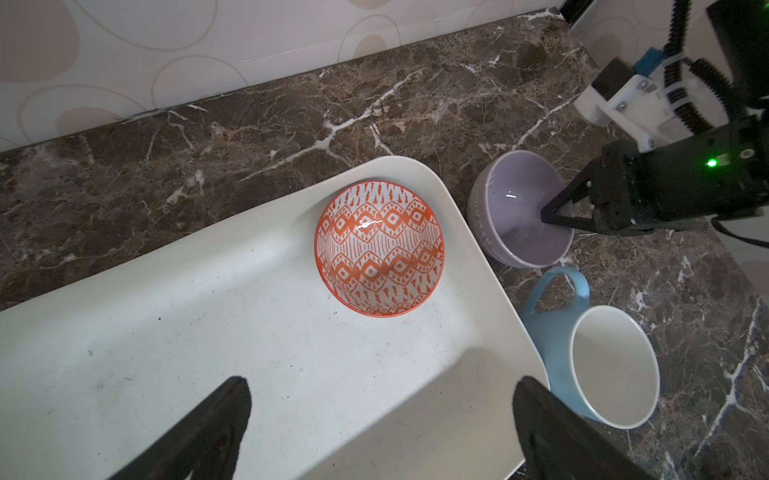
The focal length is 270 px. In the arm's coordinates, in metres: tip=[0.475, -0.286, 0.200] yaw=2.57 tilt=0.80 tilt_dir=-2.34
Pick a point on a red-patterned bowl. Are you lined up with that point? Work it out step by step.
Red-patterned bowl: at (380, 252)
Spot straight below the gripper: (342, 357)
Error right in the picture ≈ 0.035 m
Error up in the picture ≈ 0.095 m
Picture right, in the arm's axes = (cos(yaw), sin(yaw)) = (cos(2.57), sin(2.57)) = (-0.841, 0.541)
Picture up, in the arm's axes = (-sin(yaw), cos(yaw)) = (-0.541, -0.841)
Move = error right × picture right + error up × picture up = 0.035 × (-0.841, 0.541) + 0.095 × (-0.541, -0.841) = (-0.081, -0.061) m
Target = tip + move = (0.475, -0.286) + (-0.081, -0.061) = (0.394, -0.347) m
Distance to move = √((-0.081)² + (-0.061)²) = 0.101 m
Lined up (within 0.02 m)? 0.101 ≥ 0.02, so no
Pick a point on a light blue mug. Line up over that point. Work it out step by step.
Light blue mug: at (591, 342)
Spot straight below the gripper: (342, 357)
Error right in the picture ≈ 0.224 m
Error up in the picture ≈ 0.011 m
Picture right, in the arm's axes = (cos(yaw), sin(yaw)) = (cos(2.57), sin(2.57)) = (-0.841, 0.541)
Picture up, in the arm's axes = (-sin(yaw), cos(yaw)) = (-0.541, -0.841)
Move = error right × picture right + error up × picture up = 0.224 × (-0.841, 0.541) + 0.011 × (-0.541, -0.841) = (-0.194, 0.112) m
Target = tip + move = (0.475, -0.286) + (-0.194, 0.112) = (0.281, -0.174) m
Distance to move = √((-0.194)² + 0.112²) = 0.224 m
Lined up before the move (within 0.02 m)? 0.224 ≥ 0.02, so no
